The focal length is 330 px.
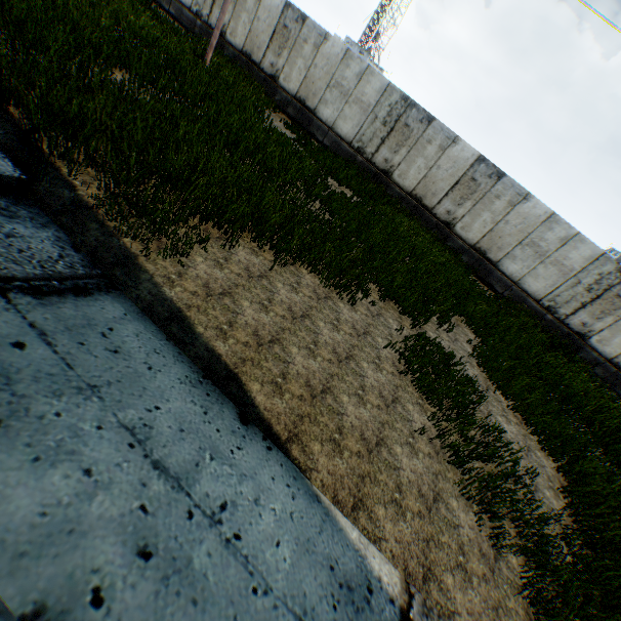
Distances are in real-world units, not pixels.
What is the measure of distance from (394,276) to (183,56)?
10794 mm

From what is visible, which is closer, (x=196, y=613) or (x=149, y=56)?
(x=196, y=613)

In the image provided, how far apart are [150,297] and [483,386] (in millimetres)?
7173

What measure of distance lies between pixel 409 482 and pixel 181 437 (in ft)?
9.99

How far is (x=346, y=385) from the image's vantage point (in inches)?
193

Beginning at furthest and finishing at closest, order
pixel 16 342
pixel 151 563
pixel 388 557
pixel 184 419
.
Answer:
pixel 388 557
pixel 184 419
pixel 16 342
pixel 151 563

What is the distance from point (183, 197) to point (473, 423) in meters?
6.24

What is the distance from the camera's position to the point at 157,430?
270 centimetres

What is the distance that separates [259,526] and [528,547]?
4.00 meters

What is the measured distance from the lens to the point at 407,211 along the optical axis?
49.1 ft

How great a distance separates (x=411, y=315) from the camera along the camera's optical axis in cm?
772

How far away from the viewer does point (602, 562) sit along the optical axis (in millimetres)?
4947

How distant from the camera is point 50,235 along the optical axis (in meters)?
3.67

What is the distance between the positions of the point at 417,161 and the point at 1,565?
16.3 meters

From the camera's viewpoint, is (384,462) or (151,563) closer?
(151,563)

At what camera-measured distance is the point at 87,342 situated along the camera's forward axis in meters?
2.89

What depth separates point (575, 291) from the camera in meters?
13.7

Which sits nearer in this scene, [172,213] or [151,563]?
[151,563]

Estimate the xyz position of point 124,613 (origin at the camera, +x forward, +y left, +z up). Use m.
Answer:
(1.73, 0.98, -1.59)

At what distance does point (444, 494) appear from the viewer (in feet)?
14.9

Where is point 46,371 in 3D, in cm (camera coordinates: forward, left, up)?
(243, 197, -45)

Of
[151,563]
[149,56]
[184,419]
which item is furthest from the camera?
[149,56]

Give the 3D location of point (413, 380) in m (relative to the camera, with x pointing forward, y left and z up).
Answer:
(5.93, -1.84, -1.25)
